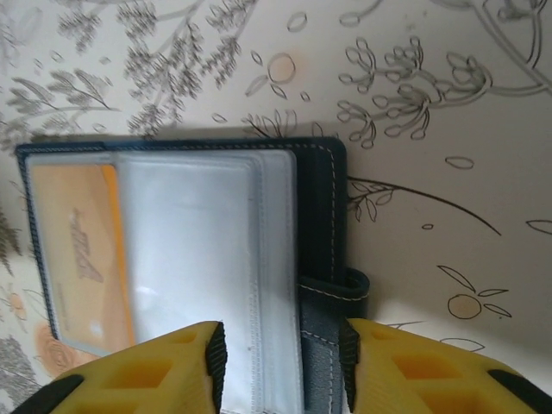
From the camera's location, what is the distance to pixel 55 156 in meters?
0.149

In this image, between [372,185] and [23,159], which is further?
[23,159]

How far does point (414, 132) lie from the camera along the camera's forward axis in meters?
0.093

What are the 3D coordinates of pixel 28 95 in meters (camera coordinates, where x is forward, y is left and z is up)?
(0.158, 0.119, 0.053)

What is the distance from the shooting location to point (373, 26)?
3.62 inches

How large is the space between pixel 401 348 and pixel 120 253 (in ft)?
0.375

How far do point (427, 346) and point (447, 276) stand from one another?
32mm

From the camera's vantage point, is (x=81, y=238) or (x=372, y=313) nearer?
(x=372, y=313)

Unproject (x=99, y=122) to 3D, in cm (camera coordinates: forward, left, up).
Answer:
(14.2, 7.6, 3.6)

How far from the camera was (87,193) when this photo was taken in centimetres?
14.1

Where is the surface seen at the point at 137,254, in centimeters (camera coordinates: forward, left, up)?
(13.3, 5.6, -1.9)

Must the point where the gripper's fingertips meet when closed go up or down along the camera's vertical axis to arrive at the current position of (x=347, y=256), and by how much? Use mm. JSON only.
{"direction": "up", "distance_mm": 20}

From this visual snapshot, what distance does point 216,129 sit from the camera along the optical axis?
0.119 metres

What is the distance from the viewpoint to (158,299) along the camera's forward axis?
0.437 feet

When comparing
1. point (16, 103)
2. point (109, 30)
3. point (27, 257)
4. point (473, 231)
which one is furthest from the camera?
point (27, 257)

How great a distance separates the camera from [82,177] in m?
0.141

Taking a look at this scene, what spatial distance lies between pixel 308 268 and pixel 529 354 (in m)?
0.066

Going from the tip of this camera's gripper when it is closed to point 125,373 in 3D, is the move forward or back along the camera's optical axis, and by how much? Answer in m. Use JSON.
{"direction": "back", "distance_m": 0.027}

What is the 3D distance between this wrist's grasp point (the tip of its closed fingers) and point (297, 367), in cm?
2.9

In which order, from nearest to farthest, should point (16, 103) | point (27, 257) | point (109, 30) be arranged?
1. point (109, 30)
2. point (16, 103)
3. point (27, 257)

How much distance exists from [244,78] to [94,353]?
5.86 inches

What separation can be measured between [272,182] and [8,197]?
166 mm

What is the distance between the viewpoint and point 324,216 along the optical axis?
103 millimetres

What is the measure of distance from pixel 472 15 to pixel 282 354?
0.113 m

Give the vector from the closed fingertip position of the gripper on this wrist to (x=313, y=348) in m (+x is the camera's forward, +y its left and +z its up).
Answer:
(0.018, -0.010, -0.011)

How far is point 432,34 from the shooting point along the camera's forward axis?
3.41 inches

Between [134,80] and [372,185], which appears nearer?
[372,185]
